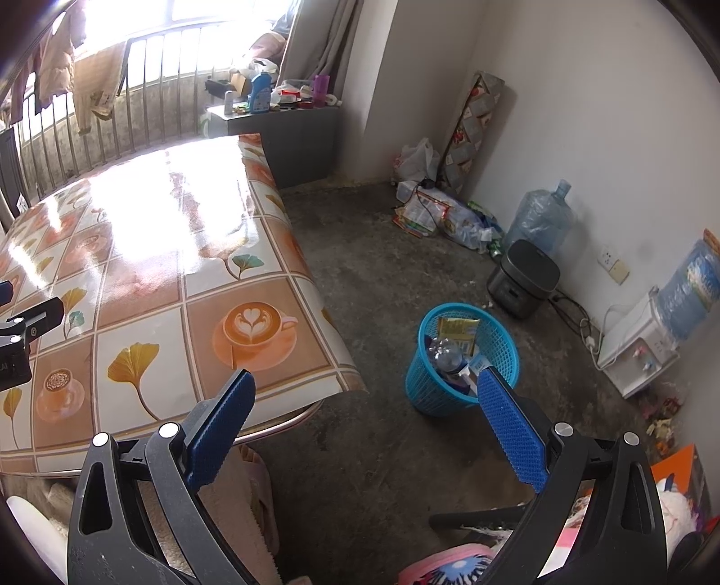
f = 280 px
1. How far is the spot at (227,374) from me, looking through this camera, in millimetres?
165
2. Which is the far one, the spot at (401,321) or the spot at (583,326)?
spot at (583,326)
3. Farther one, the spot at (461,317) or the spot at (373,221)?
spot at (373,221)
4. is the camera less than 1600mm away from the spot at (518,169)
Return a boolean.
True
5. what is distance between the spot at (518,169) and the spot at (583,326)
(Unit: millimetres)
854
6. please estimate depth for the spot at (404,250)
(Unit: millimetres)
1080
